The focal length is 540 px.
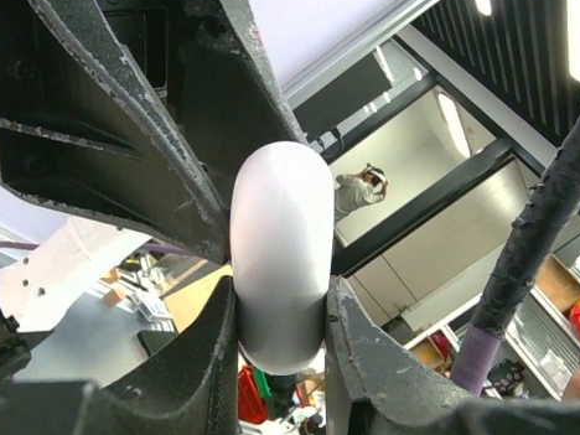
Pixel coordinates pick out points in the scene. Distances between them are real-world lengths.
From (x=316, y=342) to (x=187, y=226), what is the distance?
0.151 ft

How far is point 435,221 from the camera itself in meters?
4.282

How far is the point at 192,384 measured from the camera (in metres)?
0.078

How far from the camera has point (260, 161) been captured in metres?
0.121

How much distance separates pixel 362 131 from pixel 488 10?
4.332 ft

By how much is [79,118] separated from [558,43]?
3.637 meters

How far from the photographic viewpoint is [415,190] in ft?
14.249

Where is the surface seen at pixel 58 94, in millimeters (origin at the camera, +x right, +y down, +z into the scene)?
(-68, -36, 156)

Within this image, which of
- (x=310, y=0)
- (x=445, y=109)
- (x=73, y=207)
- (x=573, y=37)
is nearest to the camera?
(x=73, y=207)

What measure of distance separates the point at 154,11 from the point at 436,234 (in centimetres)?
425.1

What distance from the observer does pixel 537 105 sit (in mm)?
3959

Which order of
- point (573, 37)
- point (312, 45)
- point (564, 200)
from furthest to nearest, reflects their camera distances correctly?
point (573, 37), point (312, 45), point (564, 200)

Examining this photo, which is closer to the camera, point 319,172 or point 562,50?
point 319,172

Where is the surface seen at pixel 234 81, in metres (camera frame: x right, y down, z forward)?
(-0.018, -0.046, 0.179)

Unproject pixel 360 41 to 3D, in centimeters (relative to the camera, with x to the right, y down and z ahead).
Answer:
(11.4, -28.7, 87.5)

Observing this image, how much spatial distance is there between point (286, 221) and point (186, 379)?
45 millimetres

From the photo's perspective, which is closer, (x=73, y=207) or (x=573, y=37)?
(x=73, y=207)

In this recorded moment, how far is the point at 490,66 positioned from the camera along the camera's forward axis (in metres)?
4.197

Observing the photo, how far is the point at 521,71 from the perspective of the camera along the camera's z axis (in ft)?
12.562

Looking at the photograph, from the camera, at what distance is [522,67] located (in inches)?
148.48

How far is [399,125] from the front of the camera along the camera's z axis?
449.7 cm

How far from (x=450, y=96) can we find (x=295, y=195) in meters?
4.662

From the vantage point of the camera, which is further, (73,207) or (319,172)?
(73,207)
